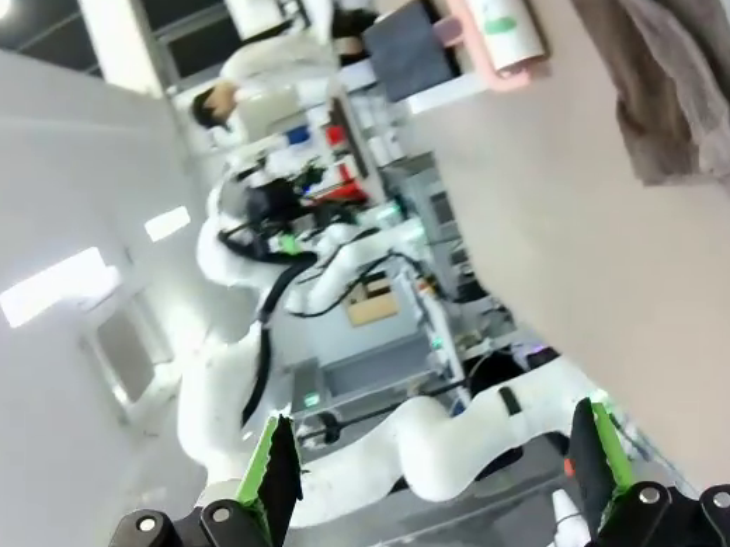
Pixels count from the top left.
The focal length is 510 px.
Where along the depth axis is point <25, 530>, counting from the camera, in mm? It's roughly 1548 millimetres from the lens.
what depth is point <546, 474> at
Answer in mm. It's about 3399 millimetres away.
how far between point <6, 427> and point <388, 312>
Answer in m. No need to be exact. Estimated: 2.39 metres.
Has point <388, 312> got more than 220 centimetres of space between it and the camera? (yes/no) yes
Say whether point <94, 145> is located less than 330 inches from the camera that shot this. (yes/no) yes
